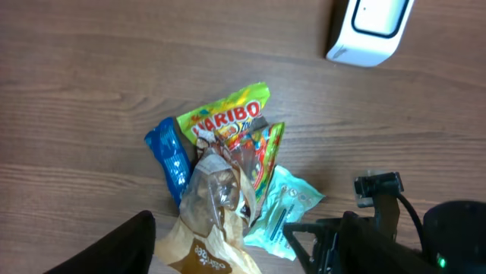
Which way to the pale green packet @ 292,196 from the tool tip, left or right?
Right
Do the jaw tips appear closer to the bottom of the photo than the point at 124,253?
No
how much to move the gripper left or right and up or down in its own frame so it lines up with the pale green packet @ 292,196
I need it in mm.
Right: 73 millimetres, down: 168 millimetres
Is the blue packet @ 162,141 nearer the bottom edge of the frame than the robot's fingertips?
No
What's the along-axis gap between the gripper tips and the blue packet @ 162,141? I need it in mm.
230 millimetres
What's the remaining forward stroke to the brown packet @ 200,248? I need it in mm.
141 millimetres
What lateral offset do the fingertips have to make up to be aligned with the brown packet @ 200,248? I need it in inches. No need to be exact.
Left: 2 inches
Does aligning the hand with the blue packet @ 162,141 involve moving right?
No
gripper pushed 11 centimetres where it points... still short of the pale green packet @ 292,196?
Yes
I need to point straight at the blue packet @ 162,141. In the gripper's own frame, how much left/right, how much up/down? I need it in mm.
Left: 111 millimetres, down: 80 millimetres
